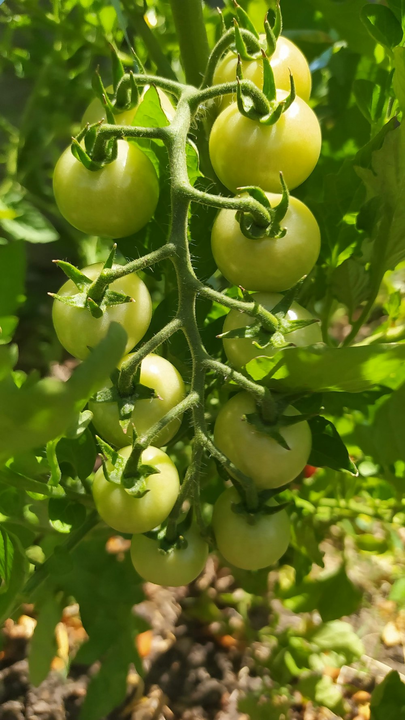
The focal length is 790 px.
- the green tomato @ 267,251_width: 3.0 cm
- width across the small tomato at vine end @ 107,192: 2.9 cm
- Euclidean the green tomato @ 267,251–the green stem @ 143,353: 4.5 cm
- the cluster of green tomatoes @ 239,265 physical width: 7.7 cm
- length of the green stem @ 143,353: 2.5 cm
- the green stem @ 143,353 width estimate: 0.3 cm
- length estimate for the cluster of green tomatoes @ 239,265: 15.3 cm
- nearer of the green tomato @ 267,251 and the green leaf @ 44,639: The green tomato
